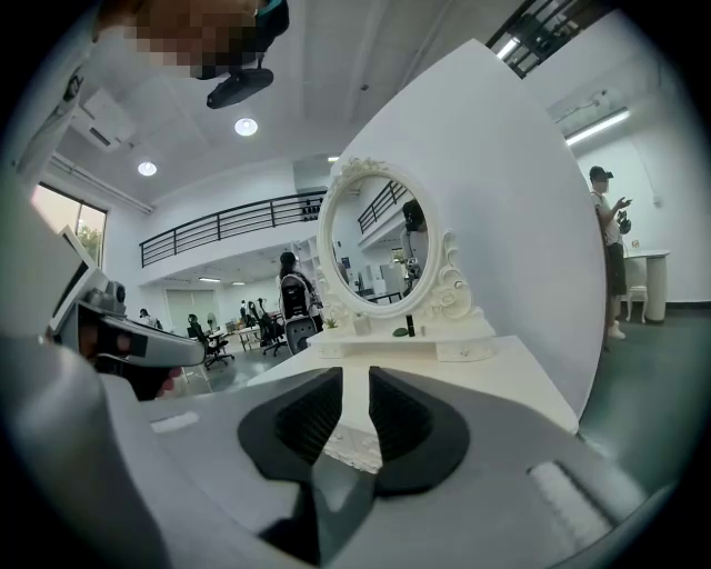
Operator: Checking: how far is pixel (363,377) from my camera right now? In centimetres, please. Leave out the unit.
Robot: 51.4
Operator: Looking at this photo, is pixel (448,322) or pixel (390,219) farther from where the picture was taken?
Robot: pixel (390,219)
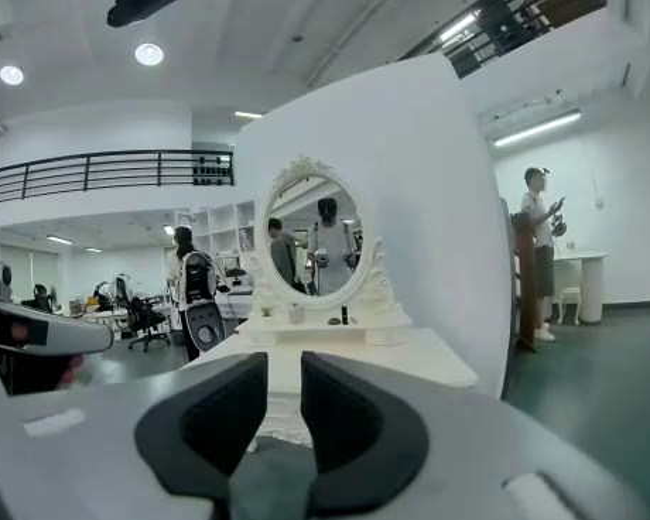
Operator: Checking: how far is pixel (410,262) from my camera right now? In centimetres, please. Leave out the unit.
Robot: 108.3
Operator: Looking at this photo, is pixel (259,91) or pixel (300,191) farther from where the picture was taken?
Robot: pixel (259,91)
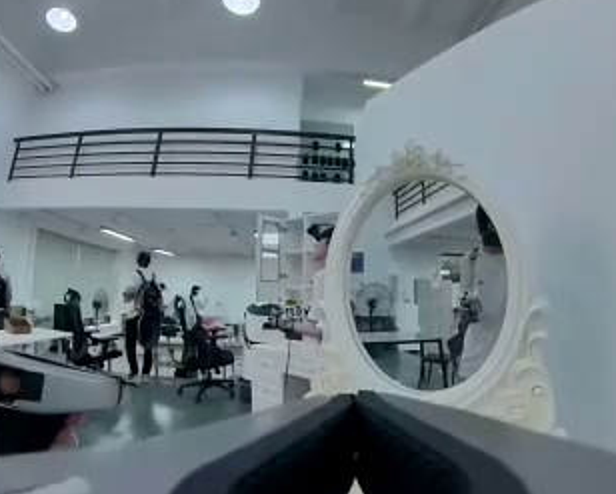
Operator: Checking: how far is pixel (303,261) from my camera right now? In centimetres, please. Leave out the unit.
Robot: 272.8
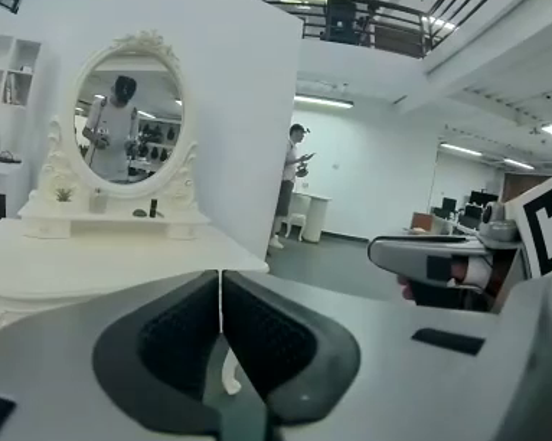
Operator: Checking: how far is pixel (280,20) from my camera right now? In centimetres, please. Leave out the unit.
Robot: 100.8
